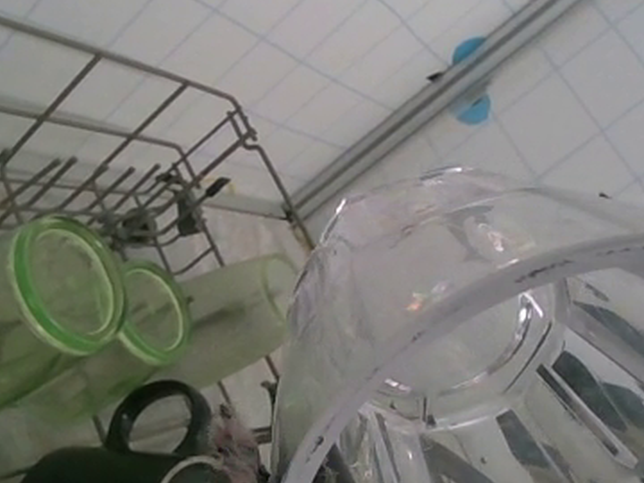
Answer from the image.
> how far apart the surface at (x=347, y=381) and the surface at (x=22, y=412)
42.1 cm
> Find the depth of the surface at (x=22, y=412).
44.1 cm
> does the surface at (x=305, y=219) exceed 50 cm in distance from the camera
yes
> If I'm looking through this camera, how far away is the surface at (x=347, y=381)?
8.1 cm
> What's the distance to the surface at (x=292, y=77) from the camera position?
73.5 cm
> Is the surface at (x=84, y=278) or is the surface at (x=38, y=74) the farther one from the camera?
the surface at (x=38, y=74)
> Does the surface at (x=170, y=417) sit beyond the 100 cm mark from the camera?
no
